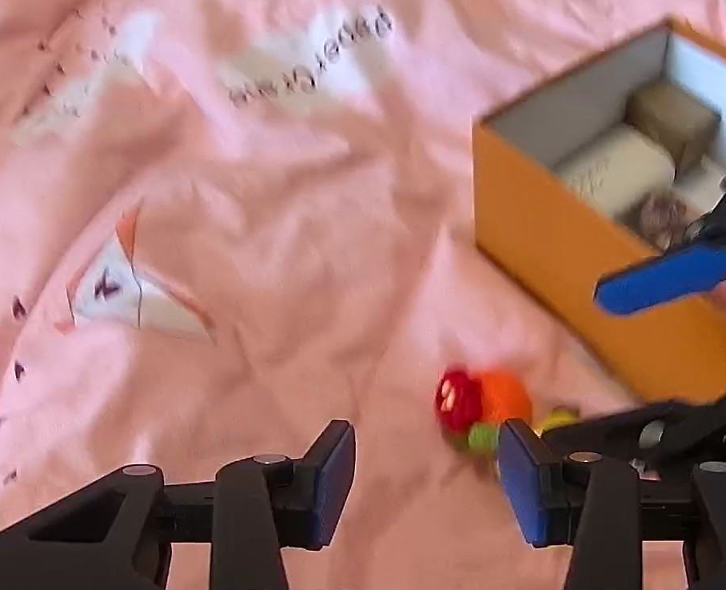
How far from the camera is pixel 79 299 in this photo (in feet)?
1.16

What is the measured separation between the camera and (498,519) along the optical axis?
29.2cm

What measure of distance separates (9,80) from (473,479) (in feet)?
2.13

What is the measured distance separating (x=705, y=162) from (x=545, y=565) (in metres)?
0.35

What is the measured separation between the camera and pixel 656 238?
366 mm

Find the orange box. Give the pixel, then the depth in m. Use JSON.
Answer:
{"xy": [554, 246], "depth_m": 0.323}

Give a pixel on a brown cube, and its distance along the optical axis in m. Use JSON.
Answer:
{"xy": [674, 122], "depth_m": 0.385}

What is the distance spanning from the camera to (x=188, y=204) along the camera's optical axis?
397 millimetres

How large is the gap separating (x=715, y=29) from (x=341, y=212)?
16.40 inches

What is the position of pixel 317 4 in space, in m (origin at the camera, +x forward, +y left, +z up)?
(0.504, 0.047, 0.265)

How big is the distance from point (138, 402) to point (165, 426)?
0.02 m

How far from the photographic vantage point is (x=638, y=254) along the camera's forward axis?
25.8 centimetres

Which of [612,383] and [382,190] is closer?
[612,383]

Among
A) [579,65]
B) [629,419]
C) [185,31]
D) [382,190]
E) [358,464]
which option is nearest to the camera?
[629,419]

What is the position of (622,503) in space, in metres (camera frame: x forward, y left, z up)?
(0.081, -0.039, -0.032)

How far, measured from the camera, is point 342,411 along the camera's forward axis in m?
0.34

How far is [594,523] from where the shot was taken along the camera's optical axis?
7.6 centimetres

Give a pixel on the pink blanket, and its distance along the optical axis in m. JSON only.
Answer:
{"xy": [202, 174], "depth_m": 0.422}

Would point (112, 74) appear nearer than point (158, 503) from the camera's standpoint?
No

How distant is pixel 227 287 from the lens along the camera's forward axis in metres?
0.37
